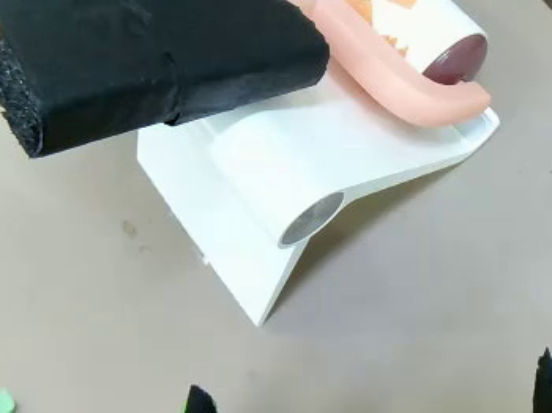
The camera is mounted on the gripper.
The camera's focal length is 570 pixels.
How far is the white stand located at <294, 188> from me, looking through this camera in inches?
6.0
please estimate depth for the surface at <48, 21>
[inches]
4.8
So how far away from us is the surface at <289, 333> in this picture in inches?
9.5
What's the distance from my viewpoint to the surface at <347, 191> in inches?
6.4
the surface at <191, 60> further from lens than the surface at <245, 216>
no
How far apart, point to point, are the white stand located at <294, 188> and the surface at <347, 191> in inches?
0.7
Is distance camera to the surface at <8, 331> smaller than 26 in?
yes
